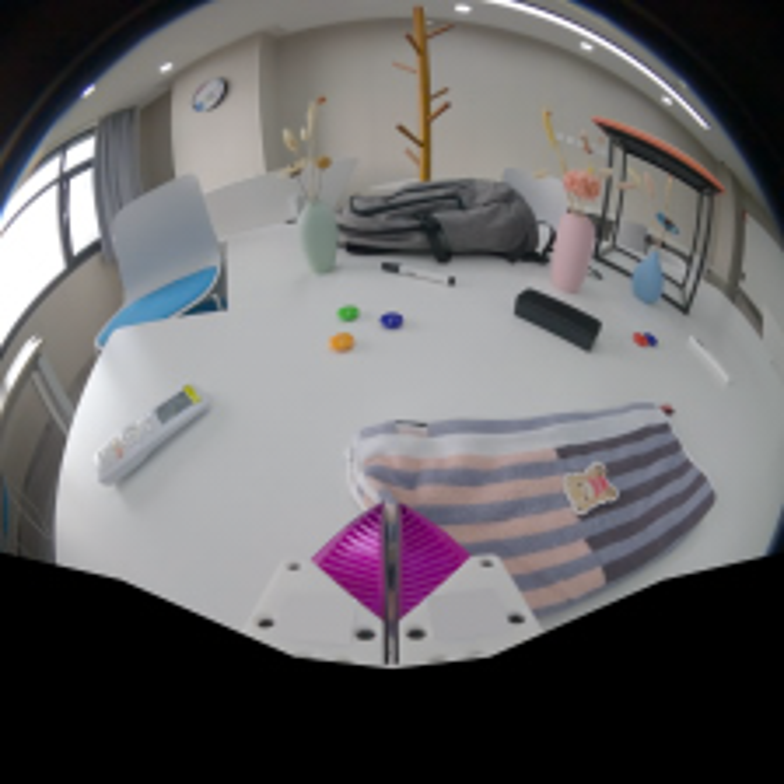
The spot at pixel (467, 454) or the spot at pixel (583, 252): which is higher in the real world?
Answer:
the spot at pixel (583, 252)
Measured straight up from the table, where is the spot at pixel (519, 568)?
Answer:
1.6cm
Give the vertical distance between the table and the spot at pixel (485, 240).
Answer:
5.0cm
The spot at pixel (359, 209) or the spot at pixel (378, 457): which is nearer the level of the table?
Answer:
the spot at pixel (378, 457)
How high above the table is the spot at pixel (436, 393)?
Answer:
0.0cm
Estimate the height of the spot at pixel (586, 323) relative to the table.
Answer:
3.2cm
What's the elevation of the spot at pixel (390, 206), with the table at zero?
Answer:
10.9cm
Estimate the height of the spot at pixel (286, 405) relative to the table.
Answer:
0.0cm
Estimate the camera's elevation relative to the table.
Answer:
21.0cm
